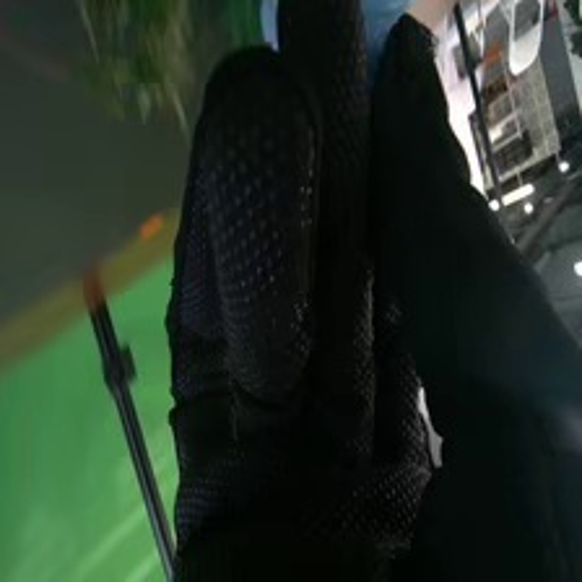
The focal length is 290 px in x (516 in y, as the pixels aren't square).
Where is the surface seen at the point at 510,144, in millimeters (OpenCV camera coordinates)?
(3549, -1337, 4766)

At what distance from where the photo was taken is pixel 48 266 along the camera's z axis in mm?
231

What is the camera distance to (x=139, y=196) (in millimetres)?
244

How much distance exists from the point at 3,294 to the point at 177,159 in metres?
0.141

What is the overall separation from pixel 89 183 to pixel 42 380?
845 mm

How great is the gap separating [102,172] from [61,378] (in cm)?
83.6

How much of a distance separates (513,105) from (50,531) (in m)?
5.983

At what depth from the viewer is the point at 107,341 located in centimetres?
39.1

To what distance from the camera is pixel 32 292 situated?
245 mm

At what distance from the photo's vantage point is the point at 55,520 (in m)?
0.799

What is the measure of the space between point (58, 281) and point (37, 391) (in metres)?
0.741

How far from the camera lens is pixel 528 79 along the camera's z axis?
445.2 centimetres

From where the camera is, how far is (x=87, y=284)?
0.306 metres

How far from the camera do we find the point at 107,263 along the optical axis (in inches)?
11.85

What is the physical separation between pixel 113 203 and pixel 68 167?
0.059 metres

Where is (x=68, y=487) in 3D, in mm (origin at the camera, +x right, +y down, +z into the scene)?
(-629, 312, 813)

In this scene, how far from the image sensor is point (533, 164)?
4.670m

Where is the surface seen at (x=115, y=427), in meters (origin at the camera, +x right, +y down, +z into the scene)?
(-0.531, 0.232, 0.868)
